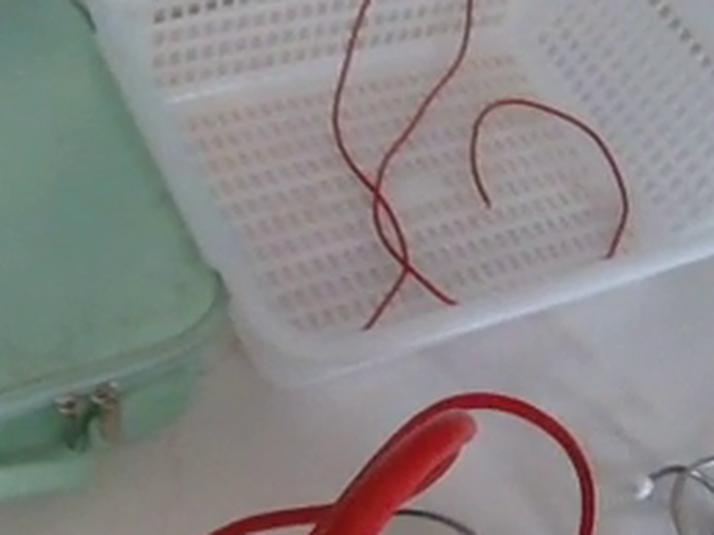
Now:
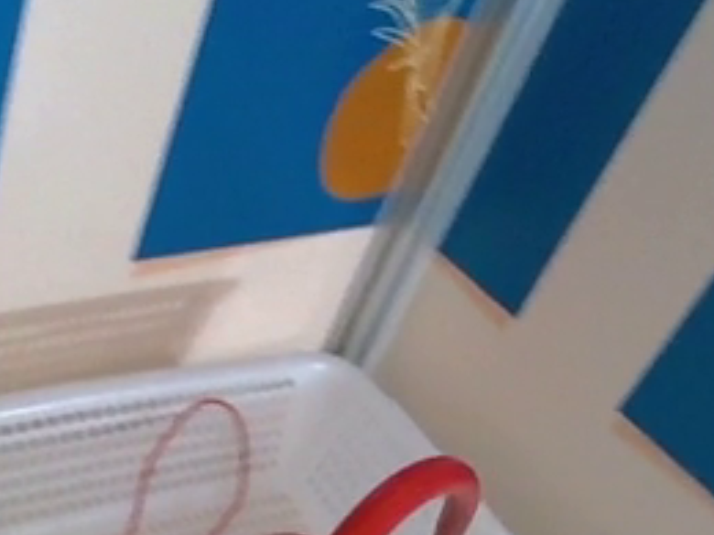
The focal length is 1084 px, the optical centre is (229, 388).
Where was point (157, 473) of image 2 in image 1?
[368, 23]
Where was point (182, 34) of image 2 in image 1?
out of view
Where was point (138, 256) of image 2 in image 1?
out of view
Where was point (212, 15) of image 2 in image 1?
out of view
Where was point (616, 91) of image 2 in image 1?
out of view
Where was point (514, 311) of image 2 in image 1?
out of view
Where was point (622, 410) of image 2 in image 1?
out of view
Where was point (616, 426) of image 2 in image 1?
out of view
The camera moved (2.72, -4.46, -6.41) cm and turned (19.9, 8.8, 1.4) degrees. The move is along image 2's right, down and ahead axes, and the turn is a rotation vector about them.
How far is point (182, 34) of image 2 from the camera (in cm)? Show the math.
Same point in image 1: out of view, so can't triangulate
Estimated depth: about 65.8 cm
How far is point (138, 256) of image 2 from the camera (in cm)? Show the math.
Same point in image 1: out of view, so can't triangulate
Estimated depth: about 77.3 cm
